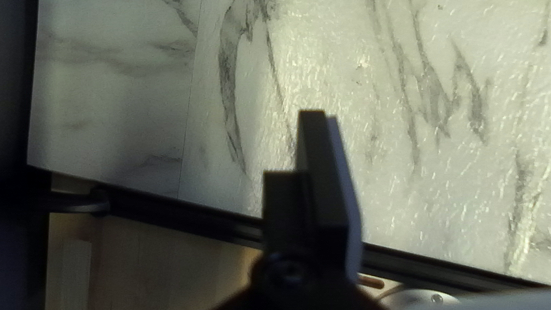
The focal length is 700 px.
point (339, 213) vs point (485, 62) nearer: point (339, 213)
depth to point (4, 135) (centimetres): 66.0
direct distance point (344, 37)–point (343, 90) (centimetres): 4.4
